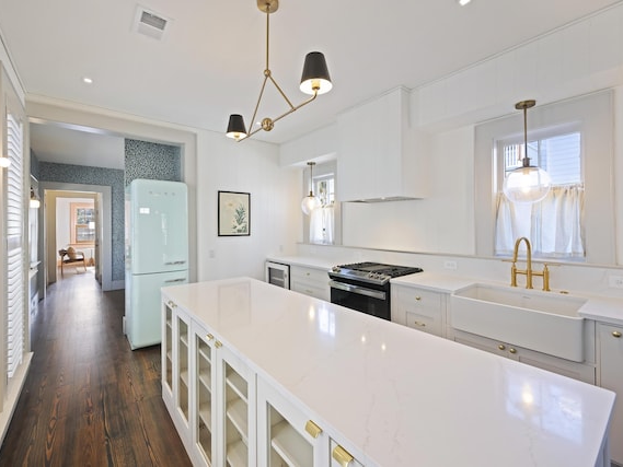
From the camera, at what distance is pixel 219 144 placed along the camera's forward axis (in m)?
4.02

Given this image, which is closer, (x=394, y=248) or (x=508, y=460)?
(x=508, y=460)

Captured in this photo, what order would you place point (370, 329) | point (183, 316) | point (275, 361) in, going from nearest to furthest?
point (275, 361), point (370, 329), point (183, 316)

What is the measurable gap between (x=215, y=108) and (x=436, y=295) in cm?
282

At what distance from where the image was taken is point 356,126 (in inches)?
126

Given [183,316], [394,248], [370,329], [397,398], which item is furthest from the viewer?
[394,248]

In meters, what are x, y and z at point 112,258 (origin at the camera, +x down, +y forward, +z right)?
(0.57, 6.82, -4.48)

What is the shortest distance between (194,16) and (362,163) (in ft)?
6.23

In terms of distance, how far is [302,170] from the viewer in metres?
4.78

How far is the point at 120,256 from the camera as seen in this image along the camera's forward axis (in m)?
6.85

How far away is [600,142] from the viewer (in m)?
2.07

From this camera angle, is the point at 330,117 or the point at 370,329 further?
the point at 330,117

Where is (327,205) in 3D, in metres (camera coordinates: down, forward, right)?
(-0.41, 4.34, 0.24)

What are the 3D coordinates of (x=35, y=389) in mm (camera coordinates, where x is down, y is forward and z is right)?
(1304, 2522, -2297)

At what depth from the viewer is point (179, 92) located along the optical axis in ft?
9.35

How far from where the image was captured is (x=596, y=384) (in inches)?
63.5

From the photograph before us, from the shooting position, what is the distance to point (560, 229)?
230 cm

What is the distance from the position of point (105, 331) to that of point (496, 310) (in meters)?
4.41

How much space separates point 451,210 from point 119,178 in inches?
289

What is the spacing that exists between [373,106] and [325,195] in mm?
1617

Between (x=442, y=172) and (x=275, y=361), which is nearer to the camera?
(x=275, y=361)

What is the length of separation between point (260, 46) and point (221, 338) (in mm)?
1955

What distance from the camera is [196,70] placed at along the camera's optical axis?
246cm
